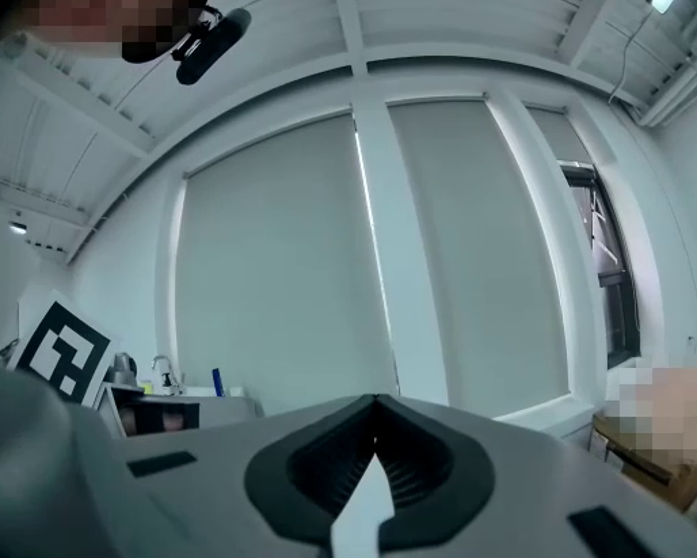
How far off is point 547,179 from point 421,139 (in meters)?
0.798

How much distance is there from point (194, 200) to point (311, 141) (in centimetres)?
106.9

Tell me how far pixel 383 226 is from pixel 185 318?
1505mm

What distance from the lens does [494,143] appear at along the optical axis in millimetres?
1019

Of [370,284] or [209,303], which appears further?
[209,303]

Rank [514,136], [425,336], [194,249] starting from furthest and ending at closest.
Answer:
[194,249] > [514,136] > [425,336]

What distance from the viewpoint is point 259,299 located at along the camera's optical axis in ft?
3.849

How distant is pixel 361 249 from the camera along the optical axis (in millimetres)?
1089

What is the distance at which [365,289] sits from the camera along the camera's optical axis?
1047 mm

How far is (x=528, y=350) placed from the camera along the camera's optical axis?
0.800 m

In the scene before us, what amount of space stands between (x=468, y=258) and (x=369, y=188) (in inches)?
24.59

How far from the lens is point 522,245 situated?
89.4 centimetres

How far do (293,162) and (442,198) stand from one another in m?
0.995

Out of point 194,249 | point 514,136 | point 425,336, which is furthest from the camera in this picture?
point 194,249

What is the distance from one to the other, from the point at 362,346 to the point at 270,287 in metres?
0.626

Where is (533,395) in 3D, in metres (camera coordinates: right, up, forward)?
(0.995, -0.629, 0.744)

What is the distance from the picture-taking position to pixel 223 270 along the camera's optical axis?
1273 mm

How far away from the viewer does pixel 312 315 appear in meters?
1.085

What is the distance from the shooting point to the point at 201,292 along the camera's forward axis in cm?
129.4

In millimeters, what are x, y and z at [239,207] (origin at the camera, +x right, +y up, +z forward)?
(-764, 503, 1334)

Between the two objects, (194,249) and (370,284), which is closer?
(370,284)

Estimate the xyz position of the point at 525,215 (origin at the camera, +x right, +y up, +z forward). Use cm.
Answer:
(100.8, 39.2, 91.2)
